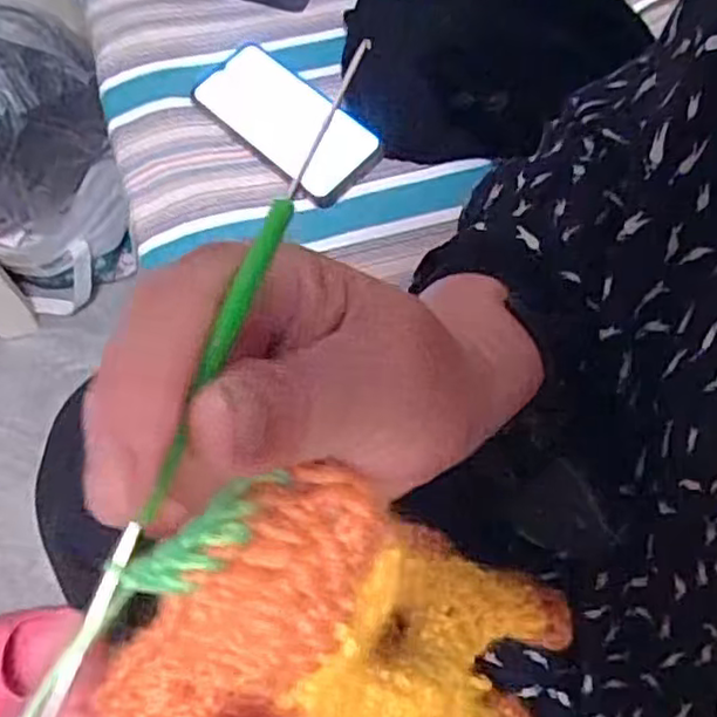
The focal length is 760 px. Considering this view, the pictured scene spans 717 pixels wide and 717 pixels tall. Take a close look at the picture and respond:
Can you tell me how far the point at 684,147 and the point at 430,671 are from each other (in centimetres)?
18.6

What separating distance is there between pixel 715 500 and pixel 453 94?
0.44 meters

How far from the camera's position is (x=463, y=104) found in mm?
588

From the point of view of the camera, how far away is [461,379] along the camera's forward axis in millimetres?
206

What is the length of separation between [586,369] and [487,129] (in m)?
0.37

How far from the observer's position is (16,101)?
0.79m

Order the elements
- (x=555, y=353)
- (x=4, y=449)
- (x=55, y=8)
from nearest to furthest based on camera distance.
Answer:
(x=555, y=353) < (x=55, y=8) < (x=4, y=449)

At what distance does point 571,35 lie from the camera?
567 millimetres

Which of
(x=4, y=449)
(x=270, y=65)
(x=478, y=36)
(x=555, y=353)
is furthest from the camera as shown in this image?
(x=4, y=449)

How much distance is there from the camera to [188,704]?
0.569 feet

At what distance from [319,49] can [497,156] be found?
0.20m

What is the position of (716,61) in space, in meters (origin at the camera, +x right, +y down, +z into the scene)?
(0.104, -0.087, 0.211)

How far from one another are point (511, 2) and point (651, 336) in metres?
0.42

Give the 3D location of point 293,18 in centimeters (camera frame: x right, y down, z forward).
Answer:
(-6.1, -32.0, 69.3)

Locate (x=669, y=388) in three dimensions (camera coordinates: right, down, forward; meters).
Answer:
(0.104, 0.010, 0.252)

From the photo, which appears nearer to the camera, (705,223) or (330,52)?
(705,223)

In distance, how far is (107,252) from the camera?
1.10 meters

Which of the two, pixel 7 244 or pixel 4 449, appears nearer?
pixel 7 244

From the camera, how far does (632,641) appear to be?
0.33 meters

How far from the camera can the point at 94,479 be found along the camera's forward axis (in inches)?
4.88

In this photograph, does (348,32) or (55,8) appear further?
(55,8)

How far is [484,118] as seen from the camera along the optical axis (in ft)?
1.94

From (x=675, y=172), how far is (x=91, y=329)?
1.07 m
